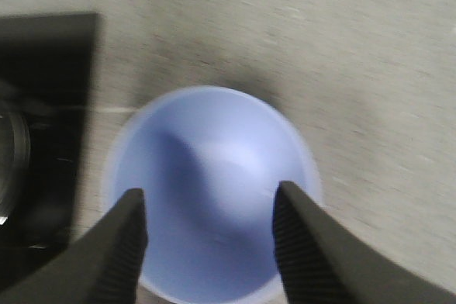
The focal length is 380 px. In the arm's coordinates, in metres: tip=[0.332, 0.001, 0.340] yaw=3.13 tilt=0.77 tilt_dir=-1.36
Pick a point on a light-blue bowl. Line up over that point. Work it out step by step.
Light-blue bowl: pixel (209, 152)
Spot straight below the gripper: (266, 243)
Gap right in the picture ≈ -0.042 m
Gap up in the picture ≈ 0.075 m
Picture right, in the arm's axes = (cos(yaw), sin(yaw)) = (cos(3.13), sin(3.13)) = (-1.000, 0.012)
Picture up, in the arm's axes = (-sin(yaw), cos(yaw)) = (-0.012, -1.000)
Move = gap right × picture right + gap up × picture up = -0.042 × (-1.000, 0.012) + 0.075 × (-0.012, -1.000) = (0.041, -0.076) m
Goal = tip + move = (0.332, 0.001) + (0.041, -0.076) = (0.373, -0.075) m
Length of the move = √(0.041² + (-0.076)²) = 0.086 m
Lined up already (within 0.02 m)? 0.086 ≥ 0.02, so no
